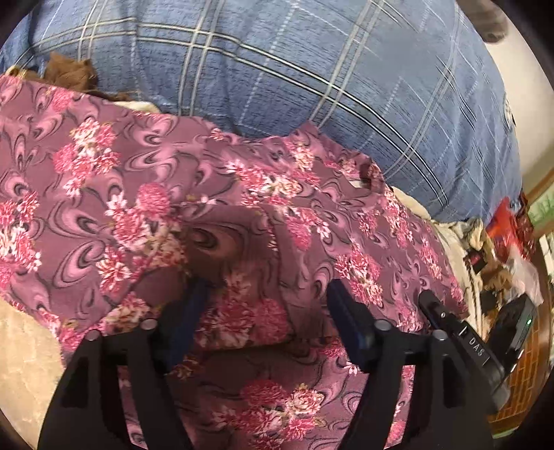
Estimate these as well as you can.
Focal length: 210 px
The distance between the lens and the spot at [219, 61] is 158 millimeters.
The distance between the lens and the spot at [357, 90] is 195 millimeters.
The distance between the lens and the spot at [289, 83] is 185 millimeters.
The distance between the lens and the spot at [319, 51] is 163 millimeters.
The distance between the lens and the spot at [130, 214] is 113 millimeters.
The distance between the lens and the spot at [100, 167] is 112 millimeters.
